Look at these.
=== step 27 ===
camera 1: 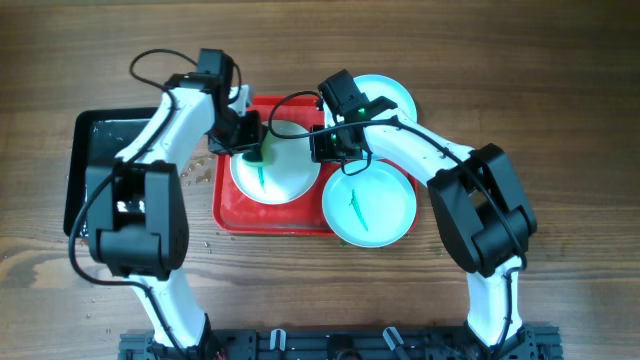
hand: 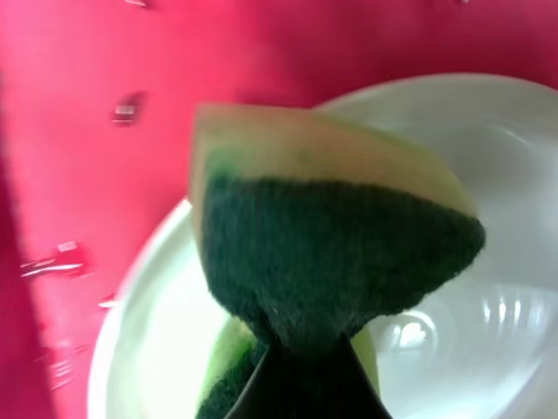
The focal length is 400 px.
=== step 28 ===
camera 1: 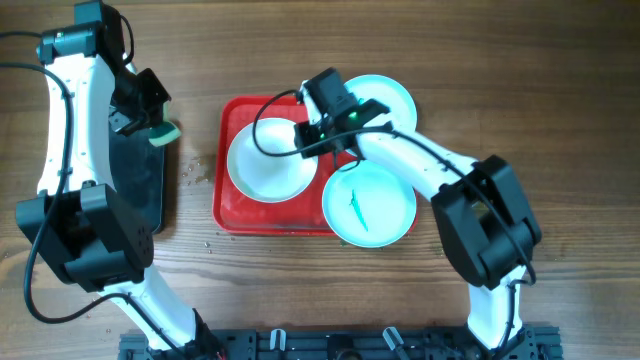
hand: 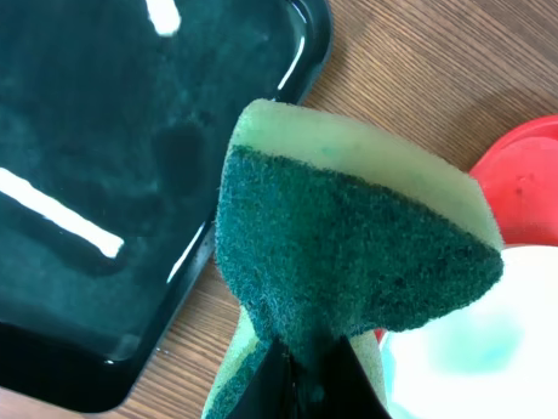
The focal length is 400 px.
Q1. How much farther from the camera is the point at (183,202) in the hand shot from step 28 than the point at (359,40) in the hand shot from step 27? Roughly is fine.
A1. 135 mm

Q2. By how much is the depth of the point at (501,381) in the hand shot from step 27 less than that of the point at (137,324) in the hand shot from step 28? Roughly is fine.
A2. 117 mm

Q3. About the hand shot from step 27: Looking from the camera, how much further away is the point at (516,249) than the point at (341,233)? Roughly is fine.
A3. ~51 mm

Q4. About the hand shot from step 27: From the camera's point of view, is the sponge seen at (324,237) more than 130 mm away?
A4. no

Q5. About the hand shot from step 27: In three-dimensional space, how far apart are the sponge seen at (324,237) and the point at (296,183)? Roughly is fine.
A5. ~12 mm

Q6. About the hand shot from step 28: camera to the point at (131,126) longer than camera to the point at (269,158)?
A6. yes

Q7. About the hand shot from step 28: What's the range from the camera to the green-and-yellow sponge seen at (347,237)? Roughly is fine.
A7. ~78 mm

